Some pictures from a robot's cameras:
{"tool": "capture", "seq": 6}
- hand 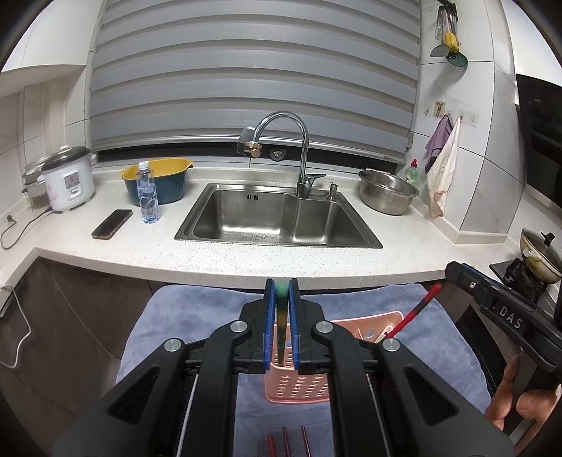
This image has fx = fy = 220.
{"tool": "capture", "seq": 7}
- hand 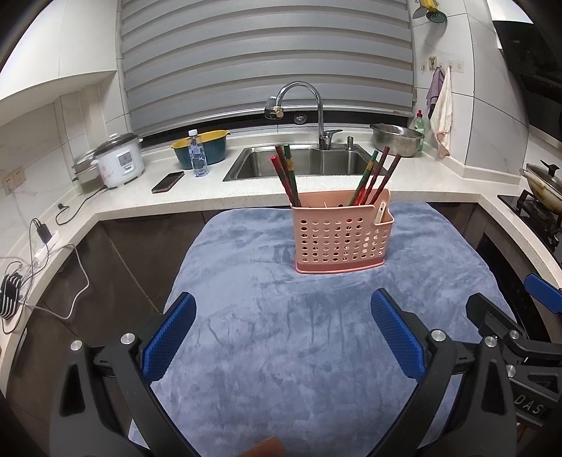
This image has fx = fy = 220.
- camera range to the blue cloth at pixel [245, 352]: 285 mm
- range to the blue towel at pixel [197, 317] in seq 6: 383 mm
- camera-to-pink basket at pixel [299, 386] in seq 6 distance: 220 mm
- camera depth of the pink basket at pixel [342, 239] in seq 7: 364 mm
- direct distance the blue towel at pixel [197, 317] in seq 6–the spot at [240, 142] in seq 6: 525 mm
